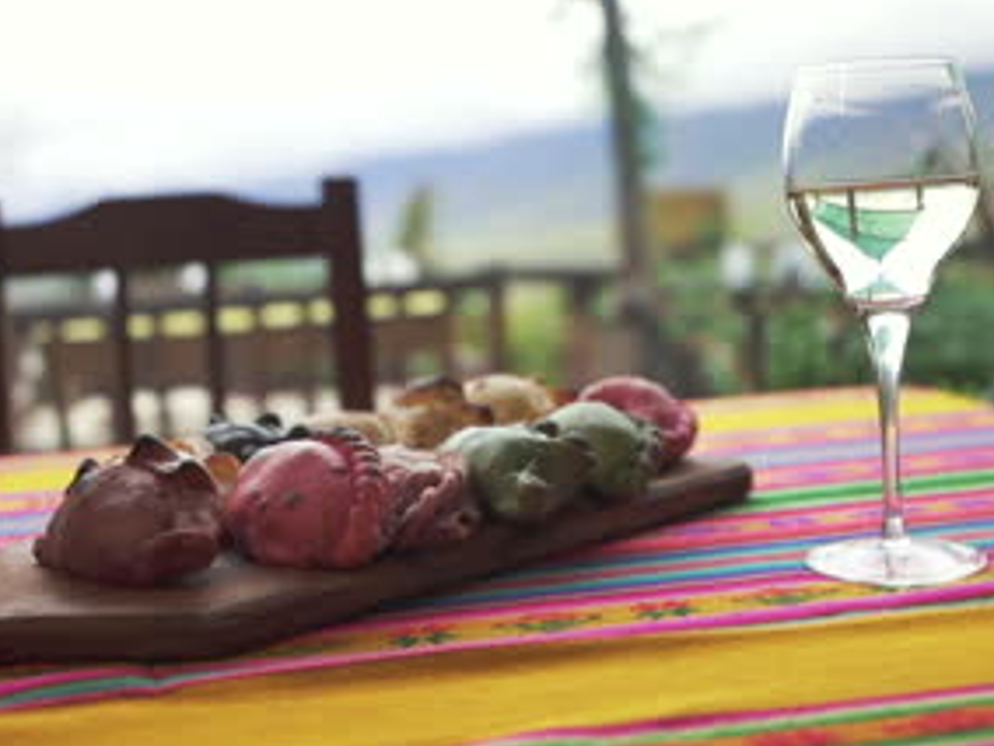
<question>Please tell me the depth of the wine glass at column 887, row 250 as seen from the camera. [inches] Round it.</question>
<answer>33 inches</answer>
<question>How long is the wine glass at column 887, row 250 please in inches? Round it.</question>
<answer>8 inches</answer>
